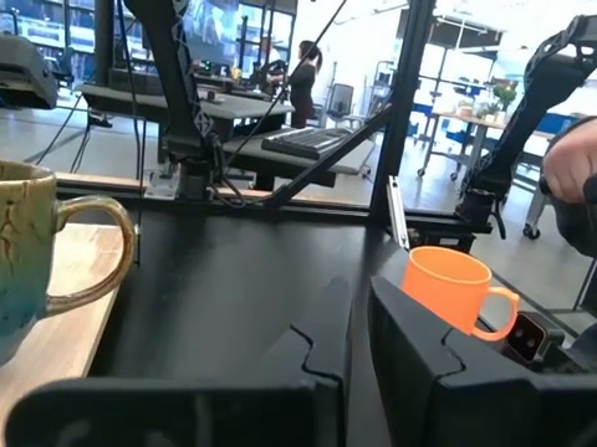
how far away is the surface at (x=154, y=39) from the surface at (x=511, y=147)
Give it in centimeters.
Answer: ~64 cm.
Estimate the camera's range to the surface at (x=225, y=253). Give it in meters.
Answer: ~0.56 m.
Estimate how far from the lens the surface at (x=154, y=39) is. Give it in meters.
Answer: ~0.56 m.
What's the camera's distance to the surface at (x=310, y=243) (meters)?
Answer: ~0.64 m.
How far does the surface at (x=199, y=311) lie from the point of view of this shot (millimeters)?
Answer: ~422 mm.
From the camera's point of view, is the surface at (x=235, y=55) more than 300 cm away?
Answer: Yes.
